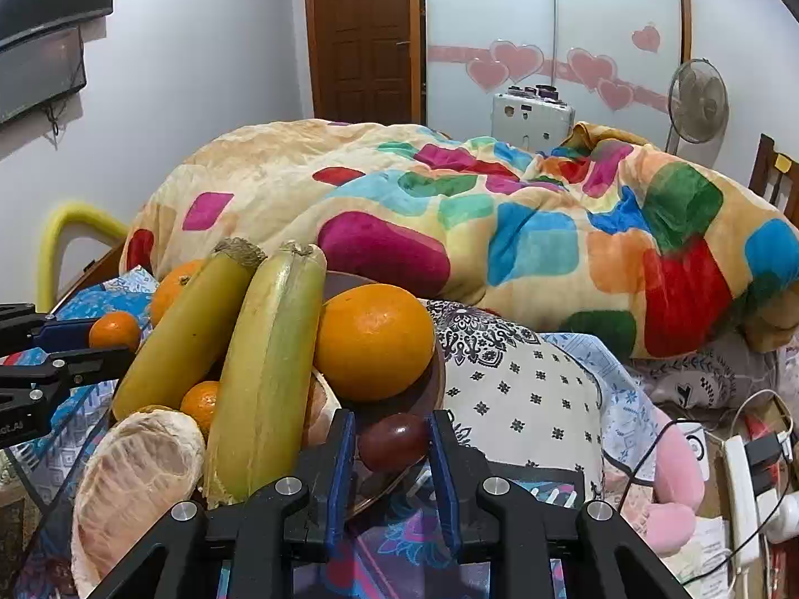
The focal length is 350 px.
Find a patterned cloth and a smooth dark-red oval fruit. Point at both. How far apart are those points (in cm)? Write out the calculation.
Patterned cloth: at (634, 246), depth ≈ 35.5 cm
Smooth dark-red oval fruit: at (395, 442), depth ≈ 10.7 cm
Offset in the image plane ≈ 35.6 cm
Depth offset = 35.5 - 10.7 = 24.8 cm
Straight-line distance = sqrt(offset in the image plane^2 + depth offset^2) = sqrt(35.6^2 + 24.8^2) = 43.4 cm
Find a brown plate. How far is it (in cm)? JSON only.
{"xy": [423, 397], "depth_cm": 16.0}
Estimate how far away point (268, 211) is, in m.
0.460
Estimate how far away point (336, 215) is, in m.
0.381
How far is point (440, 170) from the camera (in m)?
0.675
